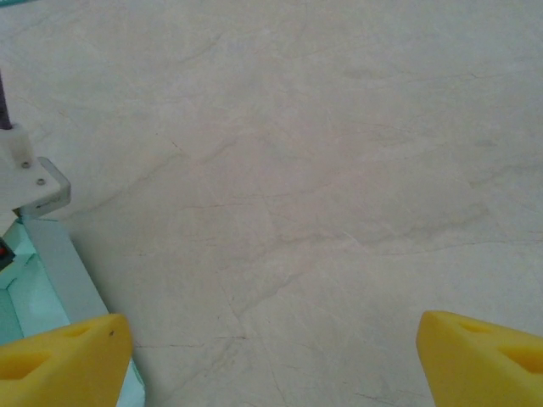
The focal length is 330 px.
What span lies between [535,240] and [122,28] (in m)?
0.498

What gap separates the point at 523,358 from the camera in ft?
0.231

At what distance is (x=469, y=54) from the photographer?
274 millimetres

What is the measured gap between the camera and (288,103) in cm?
31.5

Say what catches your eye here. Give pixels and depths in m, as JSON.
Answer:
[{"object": "paper box", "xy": [42, 292], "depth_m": 0.329}]

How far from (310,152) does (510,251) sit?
163 mm

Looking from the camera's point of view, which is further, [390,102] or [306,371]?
[390,102]

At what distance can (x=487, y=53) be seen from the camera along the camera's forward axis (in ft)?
0.883

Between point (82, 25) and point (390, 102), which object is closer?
point (390, 102)

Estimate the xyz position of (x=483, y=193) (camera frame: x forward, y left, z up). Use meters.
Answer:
(0.238, -0.155, 0.008)

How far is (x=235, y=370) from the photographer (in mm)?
255

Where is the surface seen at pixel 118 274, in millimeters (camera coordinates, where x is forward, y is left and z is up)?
(316, 142, -66)

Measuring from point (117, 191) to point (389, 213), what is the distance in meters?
0.268

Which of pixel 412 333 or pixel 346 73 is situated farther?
pixel 346 73

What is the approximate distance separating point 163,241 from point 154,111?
151 millimetres

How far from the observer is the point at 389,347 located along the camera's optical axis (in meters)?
0.227

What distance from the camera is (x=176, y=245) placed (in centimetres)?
30.6

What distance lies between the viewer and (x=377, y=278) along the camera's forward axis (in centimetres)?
24.3
